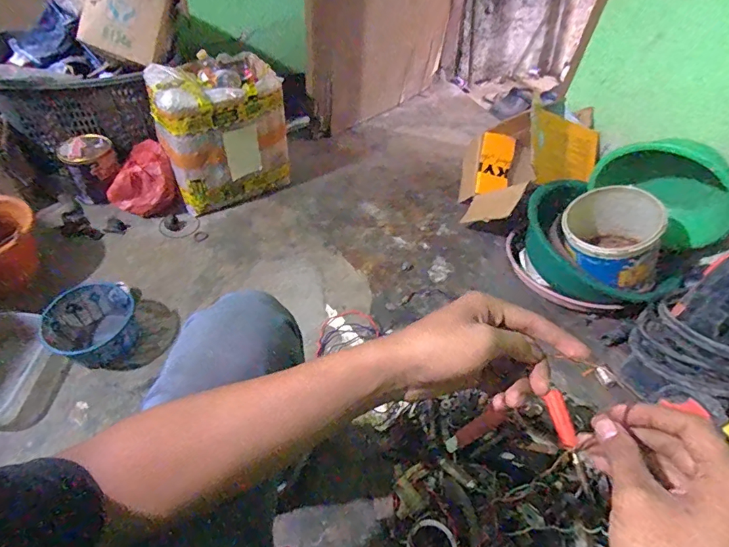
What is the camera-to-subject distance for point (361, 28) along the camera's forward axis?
1.518m

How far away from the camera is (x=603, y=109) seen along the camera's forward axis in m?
1.186

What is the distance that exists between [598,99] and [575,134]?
0.355ft

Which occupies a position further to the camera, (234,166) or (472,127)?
(472,127)

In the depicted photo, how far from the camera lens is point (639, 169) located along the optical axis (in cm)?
101.3

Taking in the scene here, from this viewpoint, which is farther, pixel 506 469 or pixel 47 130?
pixel 47 130

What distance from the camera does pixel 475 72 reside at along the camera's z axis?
2.070 m

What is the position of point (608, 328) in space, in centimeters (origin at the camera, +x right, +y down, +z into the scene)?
(55.4, 12.7, 104.0)

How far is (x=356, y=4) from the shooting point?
144.5cm

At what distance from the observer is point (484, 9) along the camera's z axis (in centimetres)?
186.0

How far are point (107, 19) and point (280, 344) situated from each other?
113.6 centimetres

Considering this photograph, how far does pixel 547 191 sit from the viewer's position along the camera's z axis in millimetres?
1102

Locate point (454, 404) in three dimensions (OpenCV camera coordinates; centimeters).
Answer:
(16.6, 24.7, 82.7)

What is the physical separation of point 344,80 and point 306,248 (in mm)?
768

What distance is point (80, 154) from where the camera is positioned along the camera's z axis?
1.171m

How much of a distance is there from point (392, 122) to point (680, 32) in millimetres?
867

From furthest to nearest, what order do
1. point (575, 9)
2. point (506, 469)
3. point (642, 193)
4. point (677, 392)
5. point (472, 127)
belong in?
point (575, 9)
point (472, 127)
point (642, 193)
point (677, 392)
point (506, 469)

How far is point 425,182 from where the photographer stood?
1408 millimetres

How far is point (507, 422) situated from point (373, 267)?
518 millimetres

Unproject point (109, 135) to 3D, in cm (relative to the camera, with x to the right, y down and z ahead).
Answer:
(-76.8, -41.6, 122.2)

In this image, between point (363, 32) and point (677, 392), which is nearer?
point (677, 392)

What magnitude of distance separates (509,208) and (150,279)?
93.6 centimetres

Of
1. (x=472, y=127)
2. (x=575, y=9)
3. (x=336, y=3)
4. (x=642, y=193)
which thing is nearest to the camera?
(x=642, y=193)
